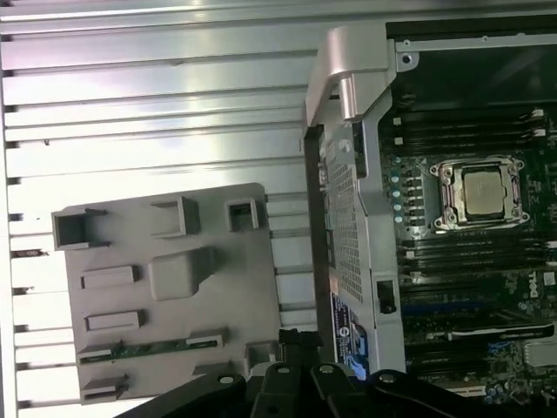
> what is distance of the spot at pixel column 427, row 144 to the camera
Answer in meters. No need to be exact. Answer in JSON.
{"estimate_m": 0.36}
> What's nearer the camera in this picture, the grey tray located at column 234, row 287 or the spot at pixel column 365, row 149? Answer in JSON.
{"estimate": "spot at pixel column 365, row 149"}
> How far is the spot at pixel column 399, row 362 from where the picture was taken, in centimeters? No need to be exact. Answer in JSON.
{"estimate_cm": 20}
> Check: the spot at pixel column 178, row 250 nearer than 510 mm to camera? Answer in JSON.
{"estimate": true}
